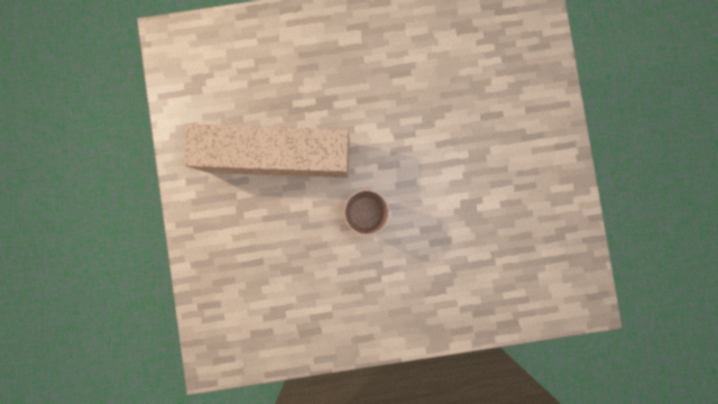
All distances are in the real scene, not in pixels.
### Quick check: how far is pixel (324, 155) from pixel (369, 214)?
roughly 0.136 meters

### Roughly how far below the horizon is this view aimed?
roughly 88°

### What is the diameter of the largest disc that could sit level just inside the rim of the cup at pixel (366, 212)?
roughly 0.062 meters

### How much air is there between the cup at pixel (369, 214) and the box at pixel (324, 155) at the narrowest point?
roughly 0.031 meters

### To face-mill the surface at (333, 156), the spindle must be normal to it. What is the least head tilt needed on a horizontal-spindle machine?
roughly 90°

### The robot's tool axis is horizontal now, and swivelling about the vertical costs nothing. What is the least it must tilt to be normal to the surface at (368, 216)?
roughly 90°

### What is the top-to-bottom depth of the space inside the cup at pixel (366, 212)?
roughly 0.073 meters

